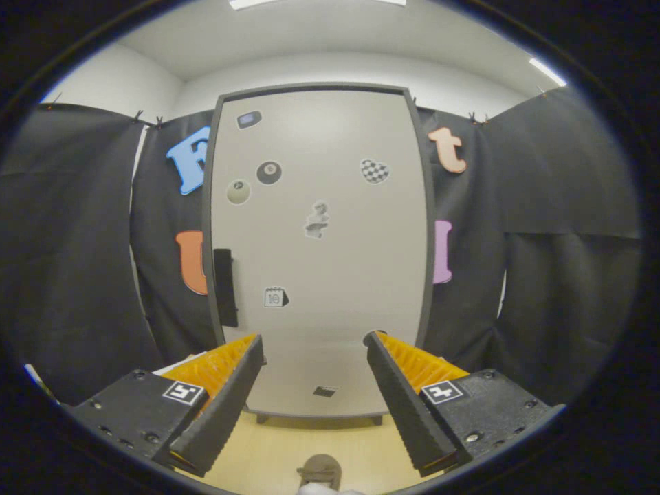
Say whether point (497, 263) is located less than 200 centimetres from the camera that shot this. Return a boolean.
true

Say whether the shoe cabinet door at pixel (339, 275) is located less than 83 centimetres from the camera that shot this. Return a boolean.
true

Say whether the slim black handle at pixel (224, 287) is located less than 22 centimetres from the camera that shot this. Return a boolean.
false

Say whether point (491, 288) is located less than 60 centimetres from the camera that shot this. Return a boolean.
false

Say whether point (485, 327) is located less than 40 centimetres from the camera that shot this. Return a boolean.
false

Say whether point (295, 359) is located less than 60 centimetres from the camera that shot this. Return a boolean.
true

